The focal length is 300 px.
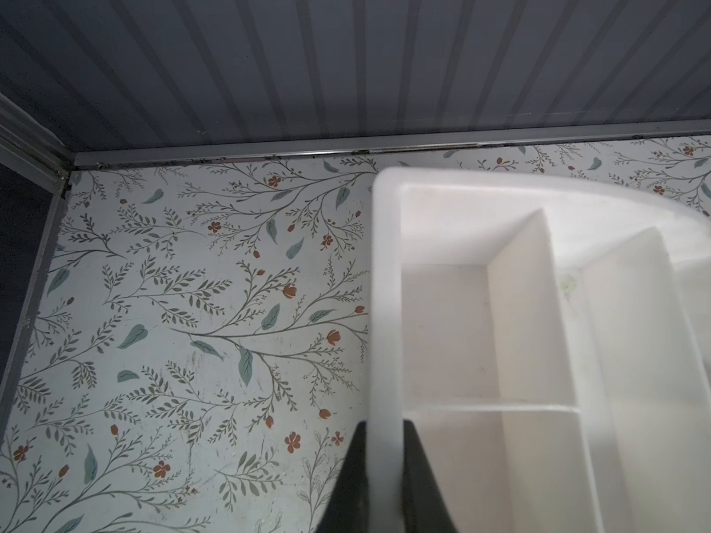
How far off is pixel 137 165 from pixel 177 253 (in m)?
0.147

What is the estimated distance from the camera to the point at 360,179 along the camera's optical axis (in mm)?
406

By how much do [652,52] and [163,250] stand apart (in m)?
0.647

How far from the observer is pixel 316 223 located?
0.389 m

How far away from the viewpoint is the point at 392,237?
0.106m

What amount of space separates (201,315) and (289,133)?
0.857 ft

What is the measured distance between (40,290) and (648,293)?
0.567m

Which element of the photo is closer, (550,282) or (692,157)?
(550,282)

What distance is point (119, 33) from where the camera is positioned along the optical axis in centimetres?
32.0

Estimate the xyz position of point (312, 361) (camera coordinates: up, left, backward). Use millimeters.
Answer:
(-99, 46, -337)

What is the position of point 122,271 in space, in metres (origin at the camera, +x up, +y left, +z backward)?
(-0.005, 0.274, -0.381)

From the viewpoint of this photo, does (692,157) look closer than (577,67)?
No

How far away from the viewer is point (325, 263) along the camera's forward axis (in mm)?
372

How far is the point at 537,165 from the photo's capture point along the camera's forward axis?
1.314 feet

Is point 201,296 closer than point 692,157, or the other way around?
point 201,296

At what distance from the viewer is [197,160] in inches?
16.90

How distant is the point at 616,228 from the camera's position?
13.7 cm

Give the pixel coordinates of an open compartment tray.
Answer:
[533,323]
